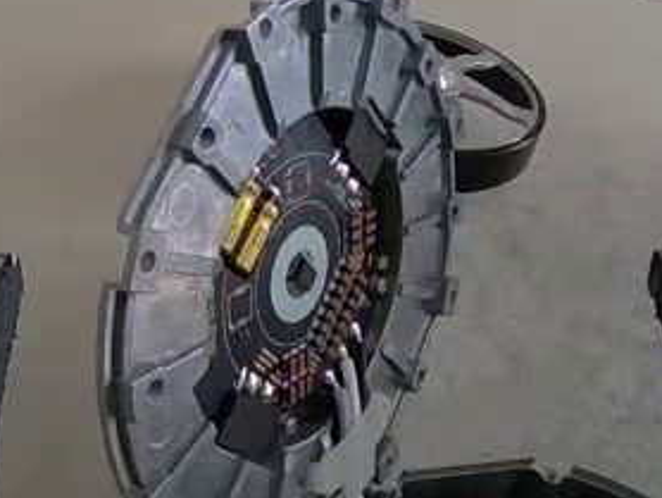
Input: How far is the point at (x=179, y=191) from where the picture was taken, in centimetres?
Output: approximately 9.9 centimetres
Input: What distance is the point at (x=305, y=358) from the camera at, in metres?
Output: approximately 0.141 metres
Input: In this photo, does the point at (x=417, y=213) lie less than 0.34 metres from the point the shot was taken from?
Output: yes
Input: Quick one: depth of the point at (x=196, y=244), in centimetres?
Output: approximately 10.6 centimetres
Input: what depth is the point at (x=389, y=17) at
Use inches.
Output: approximately 5.1 inches
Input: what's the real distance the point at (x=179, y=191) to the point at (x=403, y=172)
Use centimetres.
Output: approximately 6.0 centimetres
